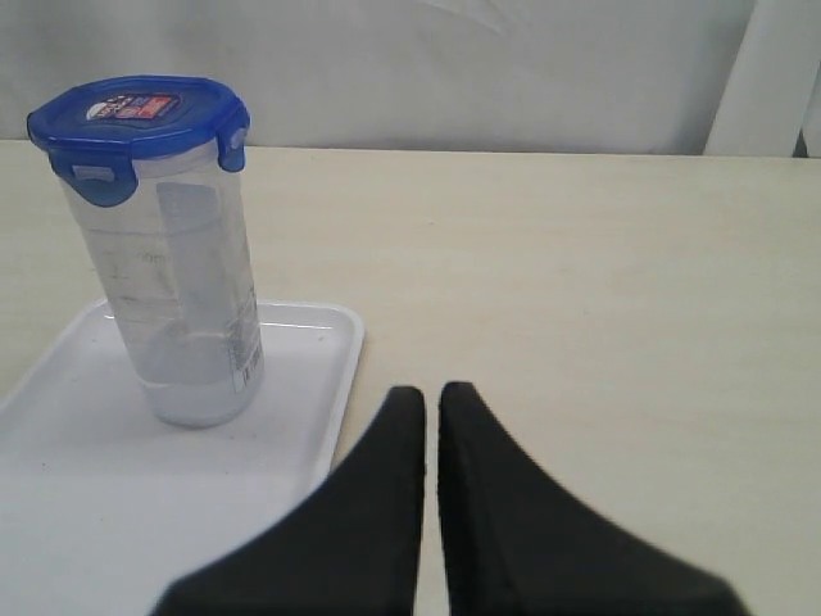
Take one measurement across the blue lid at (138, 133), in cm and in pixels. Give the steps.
Physical size ~ 8.1 cm
Edges: (50, 158), (243, 105)
Apparent size = sqrt((243 - 50)**2 + (158 - 105)**2) = 200 px
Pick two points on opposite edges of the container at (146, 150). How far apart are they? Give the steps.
Physical size ~ 18.3 cm
Edges: (118, 78), (256, 389)
Apparent size = sqrt((256 - 118)**2 + (389 - 78)**2) = 340 px
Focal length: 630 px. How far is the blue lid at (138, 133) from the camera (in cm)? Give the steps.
Distance = focal length * physical size / apparent size = 630 * 8.1 / 200 = 25.5 cm
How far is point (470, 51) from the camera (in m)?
0.693
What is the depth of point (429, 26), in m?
0.680
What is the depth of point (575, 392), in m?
0.395
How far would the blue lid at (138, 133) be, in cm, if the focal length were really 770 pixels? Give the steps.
Distance = focal length * physical size / apparent size = 770 * 8.1 / 200 = 31.2 cm
